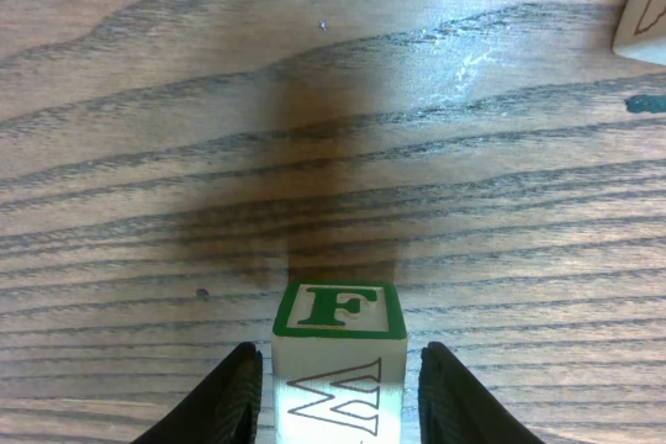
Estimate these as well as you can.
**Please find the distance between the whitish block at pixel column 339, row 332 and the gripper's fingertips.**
around 1.9 cm

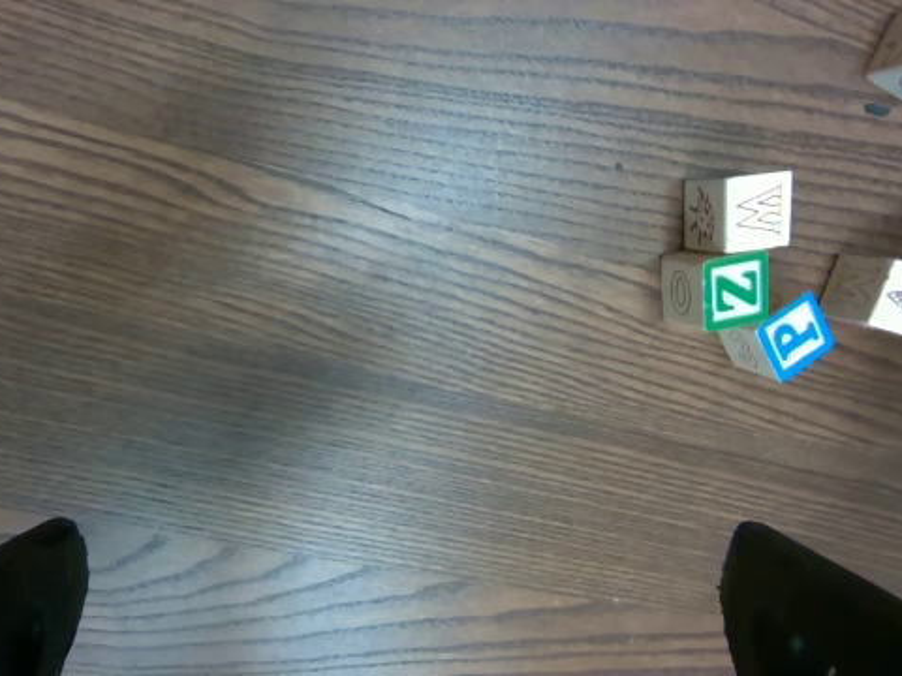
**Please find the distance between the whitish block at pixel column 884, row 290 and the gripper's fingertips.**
around 27.6 cm

